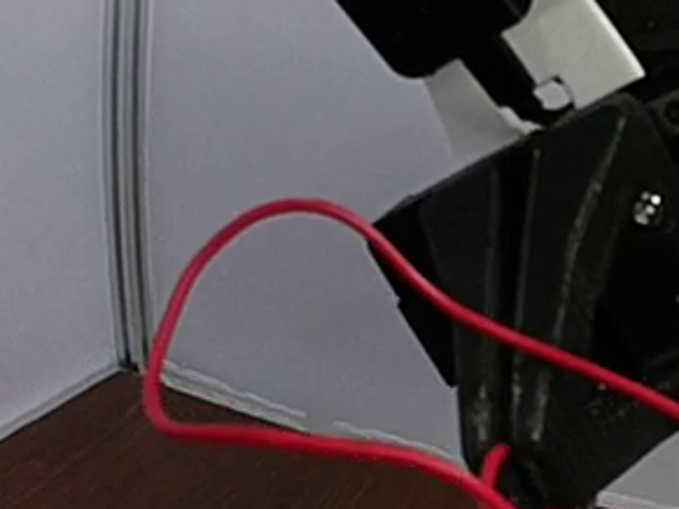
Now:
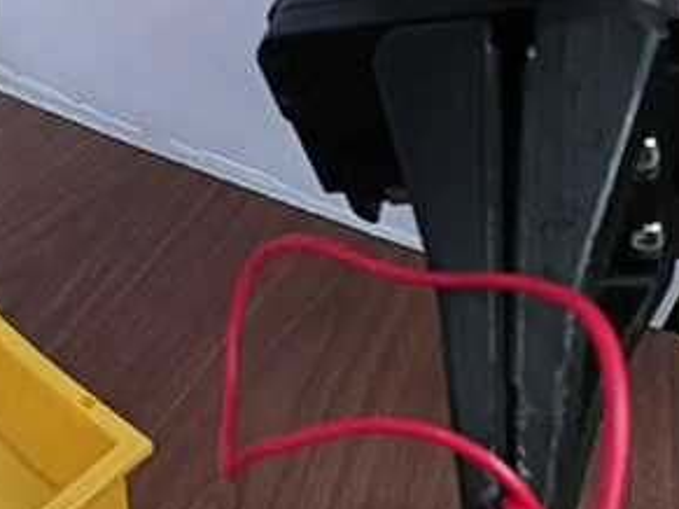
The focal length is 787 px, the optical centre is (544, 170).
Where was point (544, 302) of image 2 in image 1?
moved
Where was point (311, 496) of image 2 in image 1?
out of view
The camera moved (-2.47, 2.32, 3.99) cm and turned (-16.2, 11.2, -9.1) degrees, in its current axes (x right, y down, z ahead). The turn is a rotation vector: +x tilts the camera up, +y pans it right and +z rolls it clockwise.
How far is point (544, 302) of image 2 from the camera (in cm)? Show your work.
Match in image 1: it moved, so can't triangulate
Estimated depth: about 10.2 cm
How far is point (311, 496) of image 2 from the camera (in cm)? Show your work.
Match in image 1: out of view, so can't triangulate
Estimated depth: about 36.4 cm
